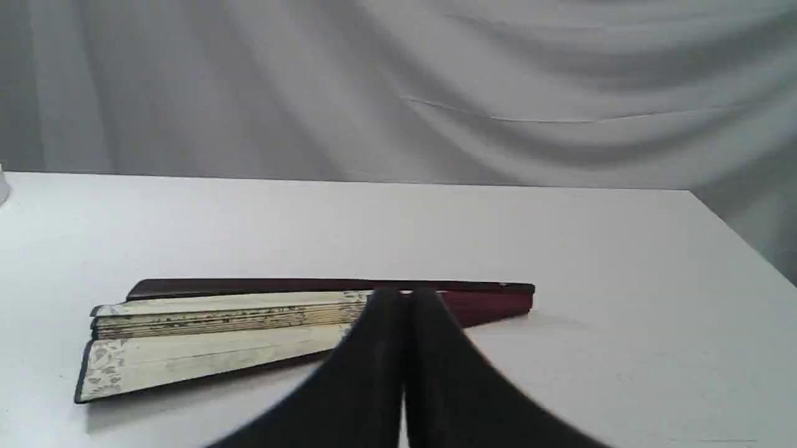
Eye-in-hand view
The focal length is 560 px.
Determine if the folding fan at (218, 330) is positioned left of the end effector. Yep
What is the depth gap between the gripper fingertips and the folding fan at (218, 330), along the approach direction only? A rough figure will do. Looks like 27 centimeters.
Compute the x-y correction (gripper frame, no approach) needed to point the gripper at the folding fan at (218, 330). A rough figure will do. Move 14 centimeters to the left and 18 centimeters down.
